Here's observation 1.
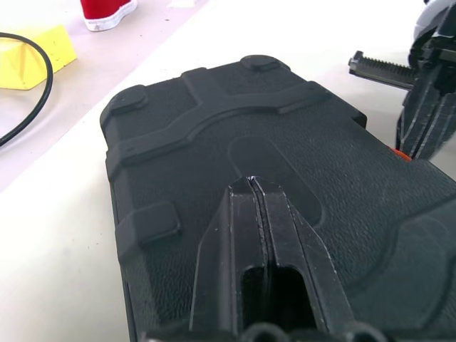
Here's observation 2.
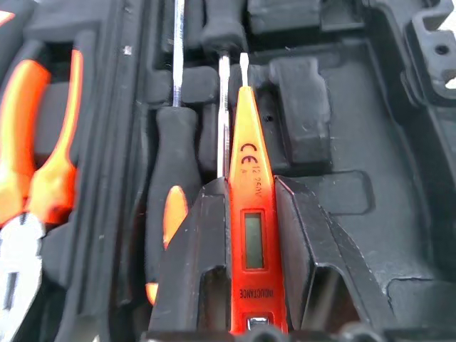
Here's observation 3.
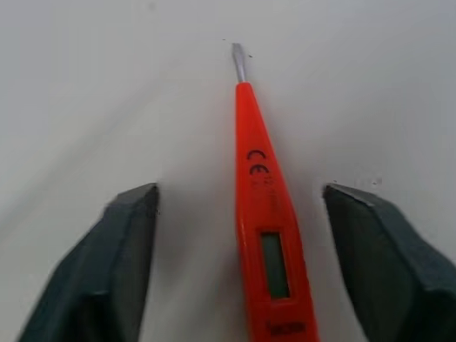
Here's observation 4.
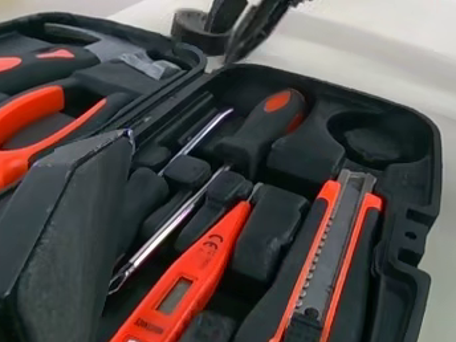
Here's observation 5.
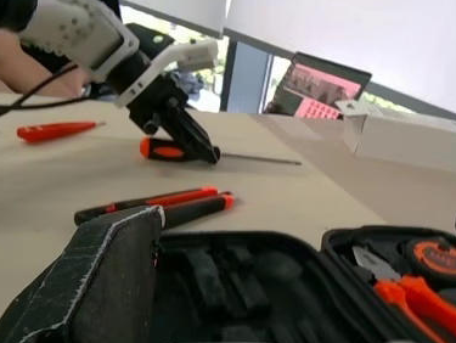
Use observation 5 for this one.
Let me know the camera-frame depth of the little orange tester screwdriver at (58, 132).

53.3 cm.

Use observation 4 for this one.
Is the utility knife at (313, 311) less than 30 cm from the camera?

Yep.

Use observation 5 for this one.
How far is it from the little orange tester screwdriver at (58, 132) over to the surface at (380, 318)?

39.7 cm.

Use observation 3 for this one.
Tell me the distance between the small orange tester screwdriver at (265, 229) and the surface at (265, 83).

5.5 cm.

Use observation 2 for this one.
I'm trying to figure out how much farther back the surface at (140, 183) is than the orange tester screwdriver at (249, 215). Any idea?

2.6 cm.

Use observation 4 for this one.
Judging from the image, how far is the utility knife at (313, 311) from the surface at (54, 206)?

12.7 cm.

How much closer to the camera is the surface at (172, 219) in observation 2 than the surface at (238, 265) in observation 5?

20.7 cm.

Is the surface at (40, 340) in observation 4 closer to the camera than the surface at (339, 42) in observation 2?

Yep.

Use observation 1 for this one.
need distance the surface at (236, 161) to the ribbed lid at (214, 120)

3.8 cm.

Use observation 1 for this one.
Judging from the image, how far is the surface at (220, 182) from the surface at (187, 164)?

2.2 cm.

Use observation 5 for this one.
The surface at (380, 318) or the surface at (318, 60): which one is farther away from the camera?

The surface at (318, 60).

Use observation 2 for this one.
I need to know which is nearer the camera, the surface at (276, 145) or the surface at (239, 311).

The surface at (239, 311).

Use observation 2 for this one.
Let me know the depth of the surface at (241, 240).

8.5 cm.

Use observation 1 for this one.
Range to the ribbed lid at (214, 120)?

16.1 cm.

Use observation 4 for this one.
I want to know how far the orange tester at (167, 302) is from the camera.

18.0 cm.

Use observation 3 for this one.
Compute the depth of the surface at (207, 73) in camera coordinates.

12.1 cm.

